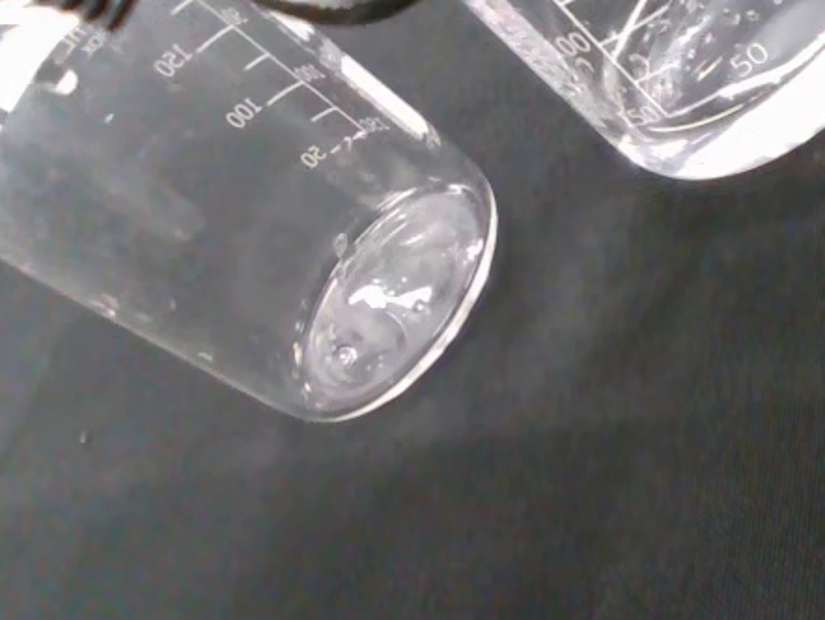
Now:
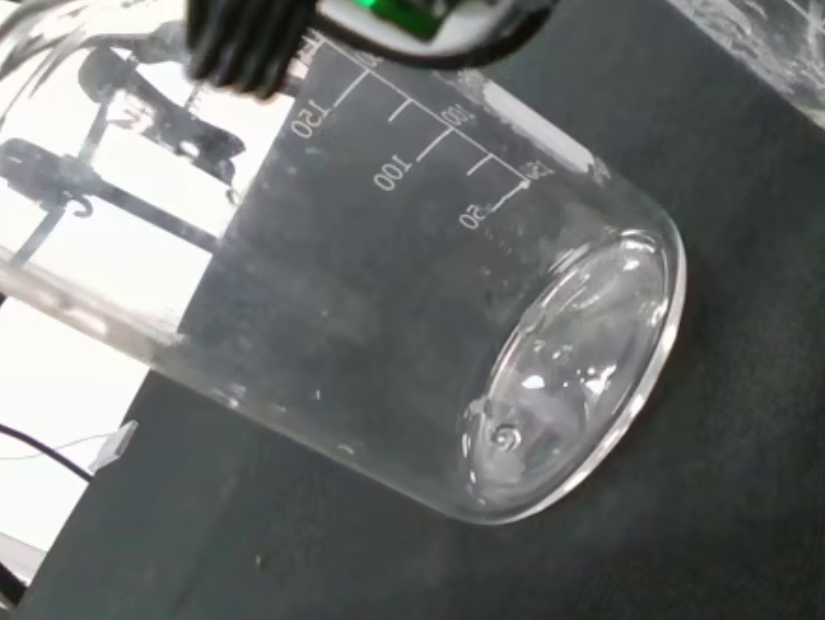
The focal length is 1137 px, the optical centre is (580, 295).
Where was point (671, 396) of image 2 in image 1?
[479, 329]
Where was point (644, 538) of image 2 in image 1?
[452, 438]
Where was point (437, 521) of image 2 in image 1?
[269, 415]
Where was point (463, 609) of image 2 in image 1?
[294, 487]
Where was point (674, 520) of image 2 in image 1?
[477, 425]
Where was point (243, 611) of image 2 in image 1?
[69, 482]
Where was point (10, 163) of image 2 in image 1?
out of view
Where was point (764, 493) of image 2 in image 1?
[547, 410]
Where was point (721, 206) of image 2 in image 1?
[528, 176]
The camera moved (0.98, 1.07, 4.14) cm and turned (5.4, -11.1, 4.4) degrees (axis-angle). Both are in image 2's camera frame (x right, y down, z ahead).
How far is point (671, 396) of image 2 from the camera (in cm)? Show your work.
Same point in image 1: (479, 329)
Lens distortion: small
Corrected for the turn = (479, 329) rotated by (-5.4, 11.1, -4.4) degrees = (707, 436)
Shift in y = 436 − 396 = 40 px
Pixels from centre = 436 − 295 = 141 px
Depth = (focal length × move down − pixels from centre × move ahead) ÷ shift = (1137 × 1.07 − 141 × 4.14) ÷ 40 = (1216.59 − 583.74) ÷ 40 = 632.85 ÷ 40 = 15.8 cm
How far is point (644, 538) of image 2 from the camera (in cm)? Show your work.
Same point in image 1: (452, 438)
Lens distortion: small
Corrected for the turn = (452, 438) rotated by (-5.4, 11.1, -4.4) degrees = (688, 549)
Shift in x = 688 − 644 = 44 px
Pixels from centre = 688 − 580 = 108 px
Depth = (focal length × move right − pixels from centre × move ahead) ÷ shift = (1137 × 0.98 − 108 × 4.14) ÷ 44 = (1114.26 − 447.12) ÷ 44 = 667.14 ÷ 44 = 15.2 cm
